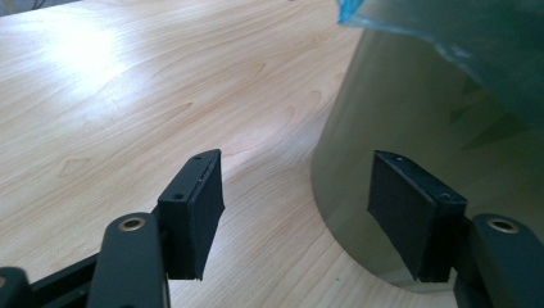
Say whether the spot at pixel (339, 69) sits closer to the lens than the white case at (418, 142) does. white case not visible
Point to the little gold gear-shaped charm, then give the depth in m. no little gold gear-shaped charm in this image
Give the pixel coordinates of a pale green bin. (391, 111)
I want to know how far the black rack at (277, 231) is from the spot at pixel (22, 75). not in the image
